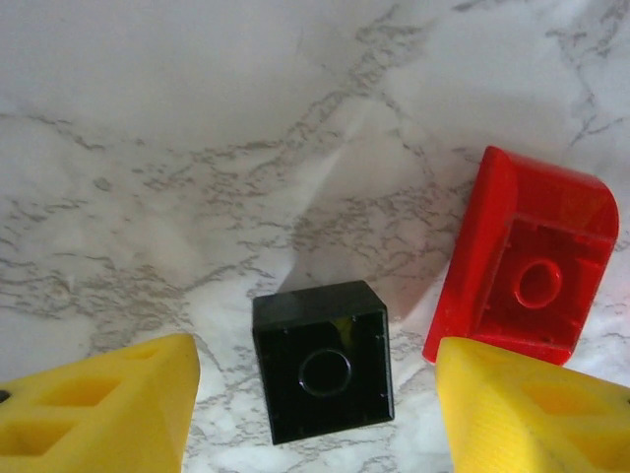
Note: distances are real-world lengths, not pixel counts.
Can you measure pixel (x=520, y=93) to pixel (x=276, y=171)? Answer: 7.3 centimeters
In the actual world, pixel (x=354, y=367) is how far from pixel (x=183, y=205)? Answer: 6.0 centimeters
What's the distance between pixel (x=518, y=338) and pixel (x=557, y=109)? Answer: 6.7 centimeters
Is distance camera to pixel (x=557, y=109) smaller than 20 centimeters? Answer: yes
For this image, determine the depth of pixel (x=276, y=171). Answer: 10.3 centimeters
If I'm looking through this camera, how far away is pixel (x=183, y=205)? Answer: 10.1 centimeters
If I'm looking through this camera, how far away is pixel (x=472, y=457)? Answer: 7.6 centimeters
